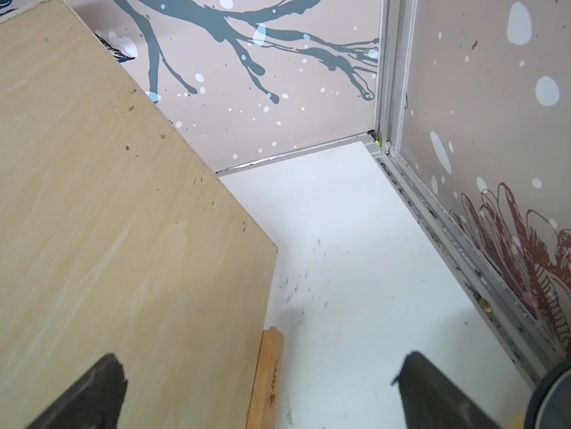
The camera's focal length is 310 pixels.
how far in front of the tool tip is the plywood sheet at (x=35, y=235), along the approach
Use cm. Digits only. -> 8
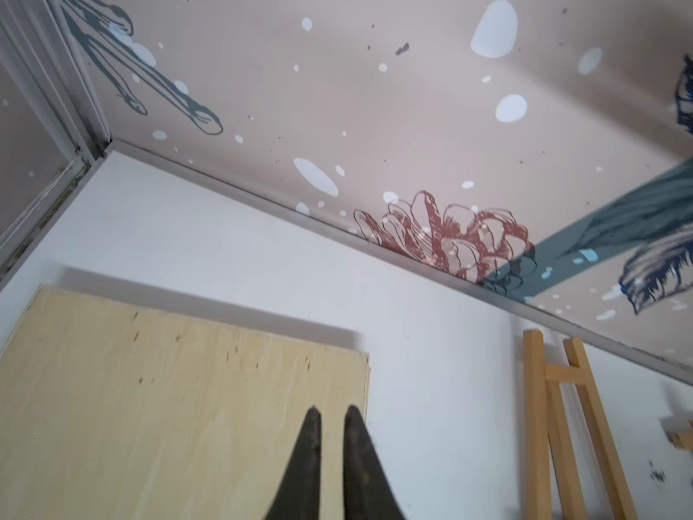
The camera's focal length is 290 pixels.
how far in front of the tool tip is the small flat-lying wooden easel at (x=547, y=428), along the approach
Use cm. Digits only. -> 17
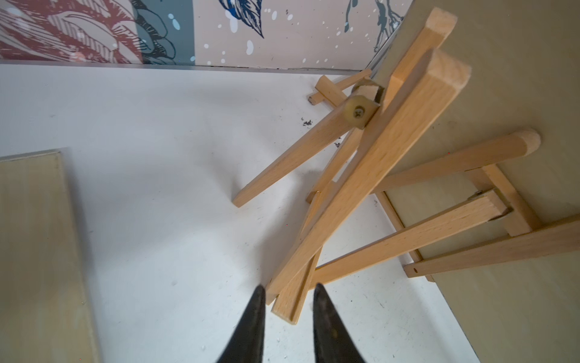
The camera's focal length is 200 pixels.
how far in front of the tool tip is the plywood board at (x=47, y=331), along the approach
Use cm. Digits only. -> 3
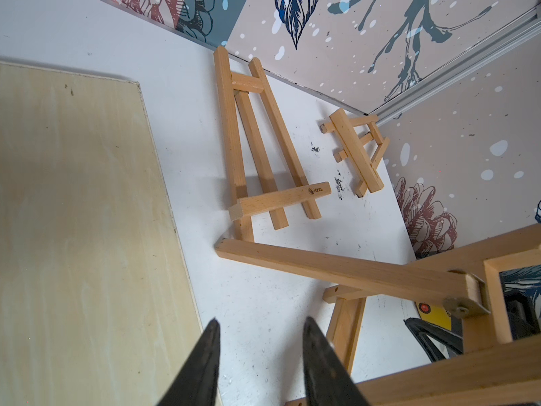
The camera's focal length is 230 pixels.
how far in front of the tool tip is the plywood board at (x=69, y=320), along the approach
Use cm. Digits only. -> 5
